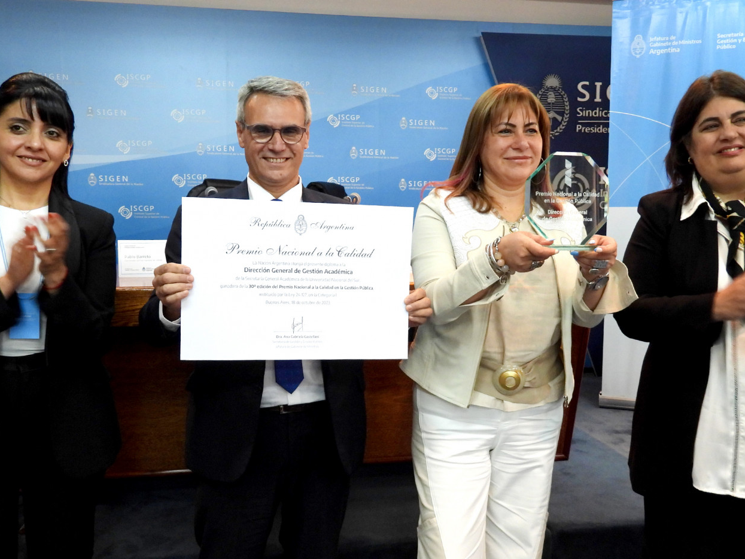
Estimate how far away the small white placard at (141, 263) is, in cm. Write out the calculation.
Endpoints: (118, 261), (165, 261)
Actual size ~ 17.1 cm
Size in the image = 165 - 118 = 47 px
Focal length ~ 680 px
Distance = focal length * actual size / size in the image = 680 * 17.1 / 47 = 247.4 cm
